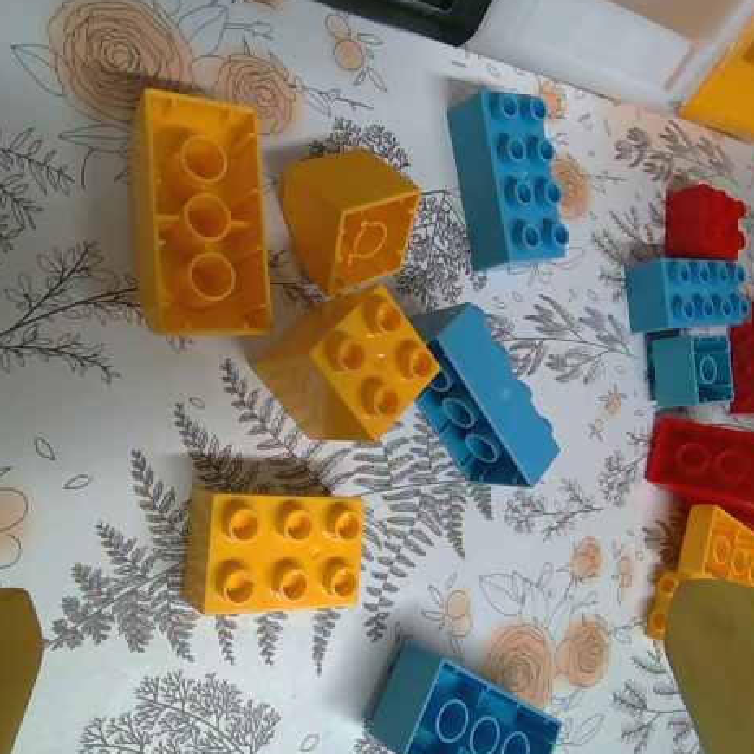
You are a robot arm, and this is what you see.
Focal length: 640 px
- What's the remaining forward stroke to the blue brick at [502, 151], in inches? Just the number.
= 6.8
- What's the remaining forward stroke to the blue lego at [671, 291], in inches? Just the number.
= 8.0
- In camera terms, does the TCP go up or down to point at the blue brick at [502, 151]?
= up
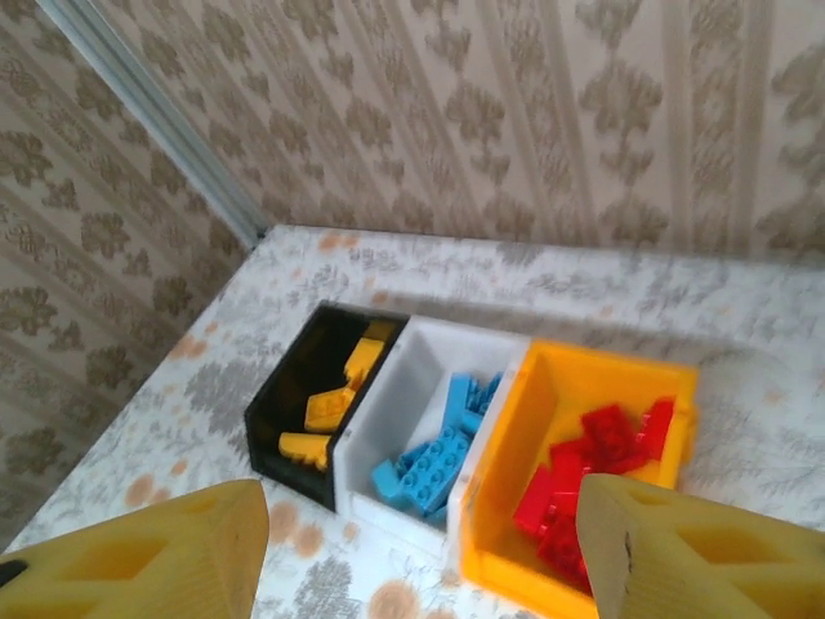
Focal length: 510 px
- What's the remaining forward stroke to the orange bin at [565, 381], in inches? Just the number.
= 10.6
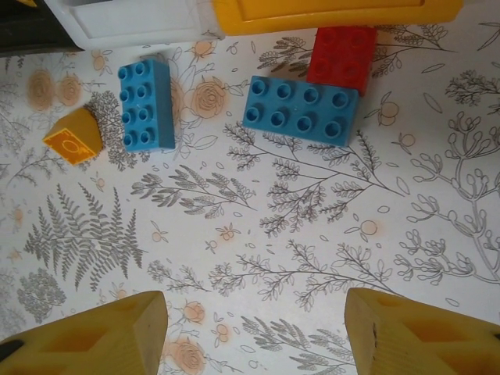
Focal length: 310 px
- What's the remaining forward stroke to the blue brick at [301, 109], in inches? Just the number.
= 4.2
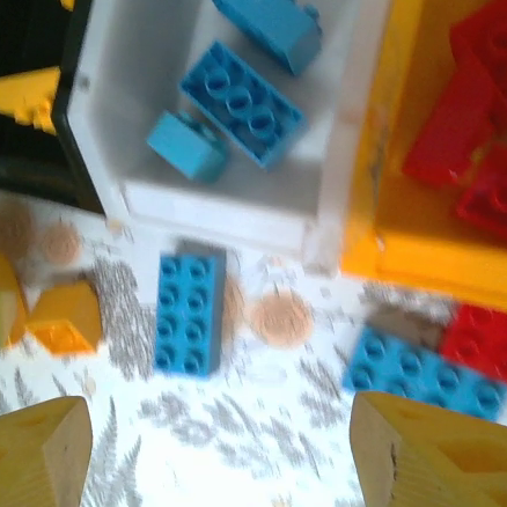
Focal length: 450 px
- What's the remaining forward stroke to the blue brick at [223, 86], in inches? Just the number.
= 6.8
